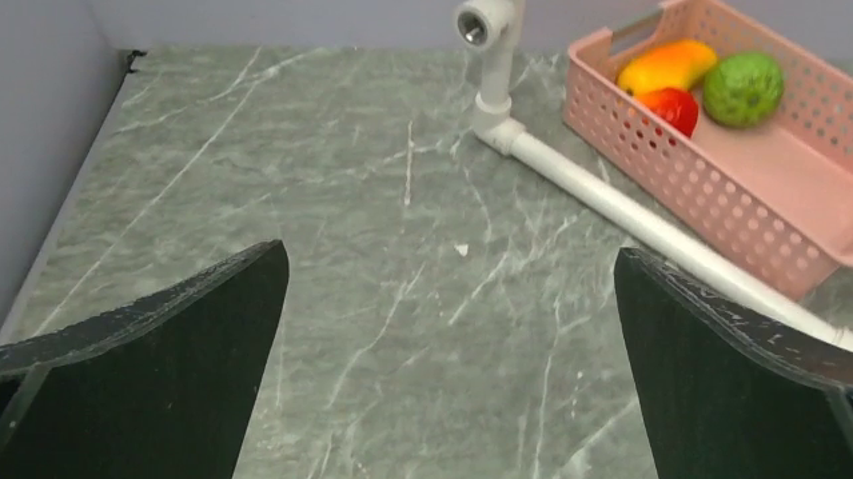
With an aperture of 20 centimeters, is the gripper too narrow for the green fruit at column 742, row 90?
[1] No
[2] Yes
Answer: 1
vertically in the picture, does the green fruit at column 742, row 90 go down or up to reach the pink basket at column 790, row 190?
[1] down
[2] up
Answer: 1
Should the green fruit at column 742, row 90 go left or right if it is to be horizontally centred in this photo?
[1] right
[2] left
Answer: 2
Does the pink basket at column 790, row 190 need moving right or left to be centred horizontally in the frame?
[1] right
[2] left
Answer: 2
